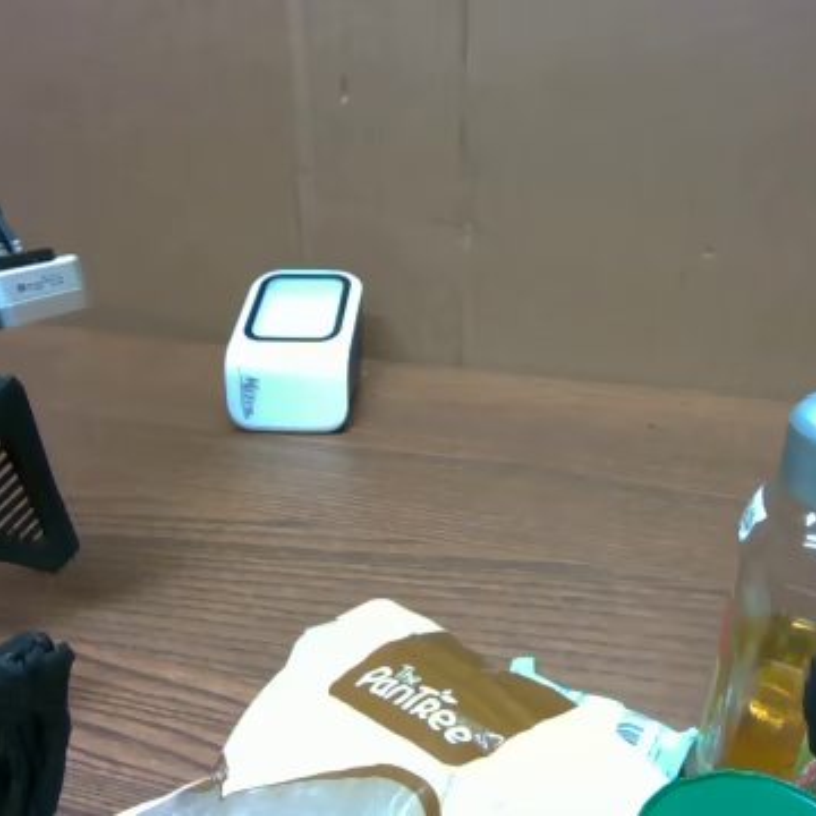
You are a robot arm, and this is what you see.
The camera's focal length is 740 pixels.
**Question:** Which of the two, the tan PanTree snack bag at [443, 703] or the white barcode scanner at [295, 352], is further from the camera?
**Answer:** white barcode scanner

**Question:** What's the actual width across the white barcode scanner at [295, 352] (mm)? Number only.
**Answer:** 93

